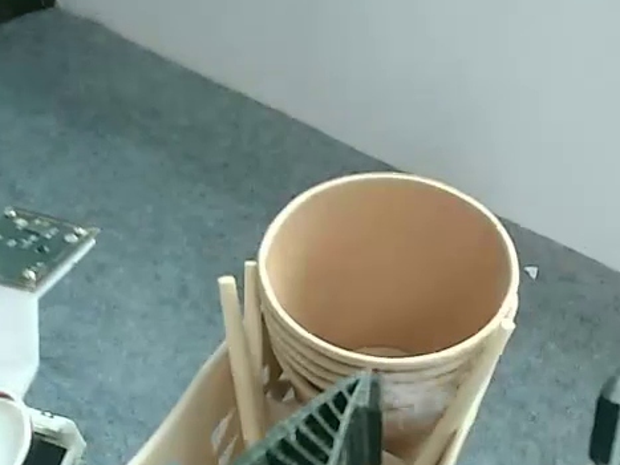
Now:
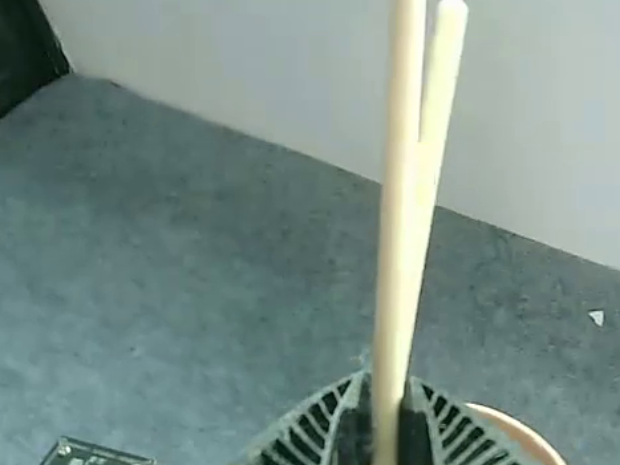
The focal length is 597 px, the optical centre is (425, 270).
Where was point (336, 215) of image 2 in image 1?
[302, 162]
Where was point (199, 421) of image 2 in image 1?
[146, 308]
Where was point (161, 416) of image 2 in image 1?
[108, 300]
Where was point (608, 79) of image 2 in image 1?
[566, 48]
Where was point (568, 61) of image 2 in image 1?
[534, 29]
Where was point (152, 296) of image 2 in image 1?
[111, 202]
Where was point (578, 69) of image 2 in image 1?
[541, 37]
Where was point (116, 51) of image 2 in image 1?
out of view
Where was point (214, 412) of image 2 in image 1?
[162, 303]
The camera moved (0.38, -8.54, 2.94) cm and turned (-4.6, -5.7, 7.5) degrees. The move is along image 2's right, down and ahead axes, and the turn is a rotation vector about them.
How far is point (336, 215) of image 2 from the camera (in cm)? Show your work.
Match in image 1: (302, 162)
Lens distortion: small
With the camera's turn undone = (302, 162) rotated by (4.6, 5.7, -7.5) degrees = (345, 127)
Disparity in y = 127 − 215 = -88 px
Pixels from centre = 127 − 270 = -143 px
Depth = (focal length × move down − pixels from centre × move ahead) ÷ disparity = (597 × (-8.54) − (-143) × 2.94) ÷ (-88) = (-5098.38 − (-420.42)) ÷ (-88) = -4677.96 ÷ (-88) = 53.2 cm
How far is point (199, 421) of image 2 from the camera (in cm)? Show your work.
Match in image 1: (146, 308)
Lens distortion: small
With the camera's turn undone = (146, 308) rotated by (4.6, 5.7, -7.5) degrees = (220, 290)
Disparity in y = 290 − 421 = -131 px
Pixels from centre = 290 − 270 = 20 px
Depth = (focal length × move down − pixels from centre × move ahead) ÷ disparity = (597 × (-8.54) − 20 × 2.94) ÷ (-131) = (-5098.38 − 58.8) ÷ (-131) = -5157.18 ÷ (-131) = 39.4 cm
